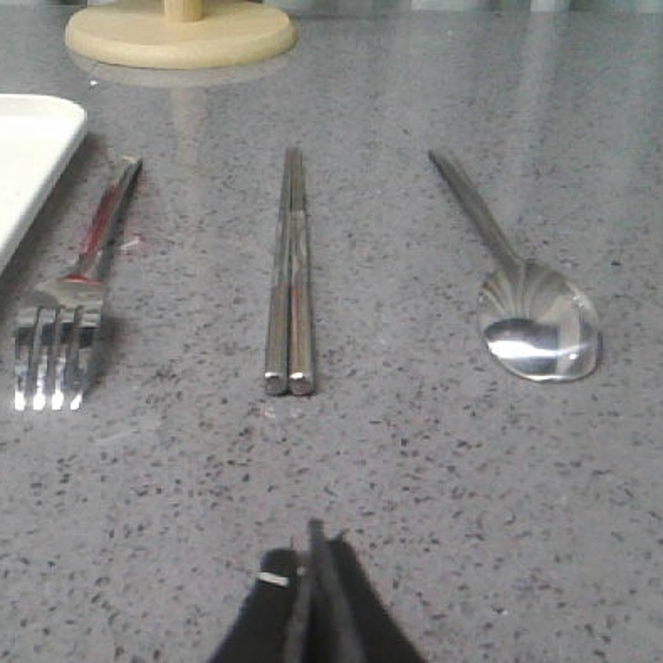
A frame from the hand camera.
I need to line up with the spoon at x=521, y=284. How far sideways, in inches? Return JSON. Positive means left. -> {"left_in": -2.8}
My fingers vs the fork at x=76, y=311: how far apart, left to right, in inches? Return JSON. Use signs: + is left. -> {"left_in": 2.7}
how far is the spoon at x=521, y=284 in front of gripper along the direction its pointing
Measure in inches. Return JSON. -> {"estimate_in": 7.0}
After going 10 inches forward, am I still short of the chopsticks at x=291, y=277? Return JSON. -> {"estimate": false}
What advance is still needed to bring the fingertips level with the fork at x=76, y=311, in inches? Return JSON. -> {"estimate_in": 5.4}
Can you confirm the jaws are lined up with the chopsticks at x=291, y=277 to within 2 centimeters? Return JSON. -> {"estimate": true}
